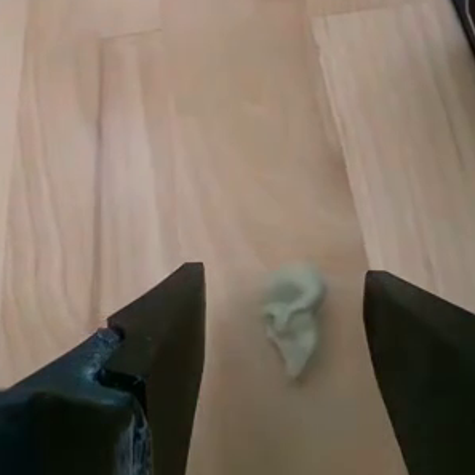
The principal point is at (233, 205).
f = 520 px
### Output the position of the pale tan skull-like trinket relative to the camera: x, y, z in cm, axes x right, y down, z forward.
(1.4, 2.6, 12.1)

